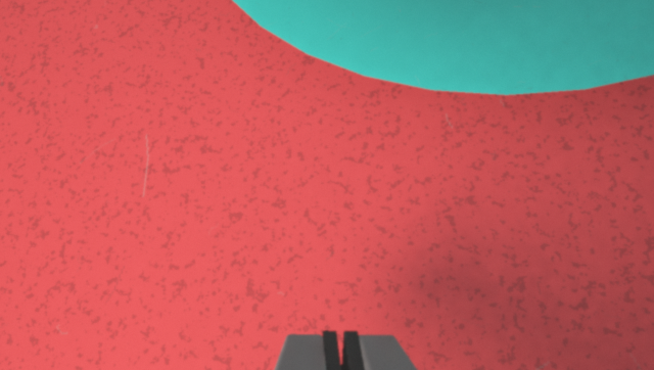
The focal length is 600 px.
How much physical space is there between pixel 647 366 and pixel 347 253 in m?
0.064

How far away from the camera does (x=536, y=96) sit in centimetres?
15.4

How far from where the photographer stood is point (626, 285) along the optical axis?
130mm

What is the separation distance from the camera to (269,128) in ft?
0.528

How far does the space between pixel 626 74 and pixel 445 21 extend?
4.4 cm

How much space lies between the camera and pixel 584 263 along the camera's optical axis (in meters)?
0.133

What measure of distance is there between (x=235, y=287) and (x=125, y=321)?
0.091ft

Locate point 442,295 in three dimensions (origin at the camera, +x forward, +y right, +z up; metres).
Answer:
(0.134, 0.025, -0.024)

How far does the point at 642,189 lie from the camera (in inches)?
5.47

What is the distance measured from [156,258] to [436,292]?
0.068 m

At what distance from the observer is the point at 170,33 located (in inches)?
7.17

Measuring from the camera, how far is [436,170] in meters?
0.148

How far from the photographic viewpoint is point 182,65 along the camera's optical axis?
17.5 centimetres

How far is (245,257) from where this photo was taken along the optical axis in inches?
5.69

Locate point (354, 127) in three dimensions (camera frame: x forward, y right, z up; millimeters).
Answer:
(157, 7, 15)

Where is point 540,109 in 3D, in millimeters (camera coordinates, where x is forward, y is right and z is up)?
(152, 53, 19)
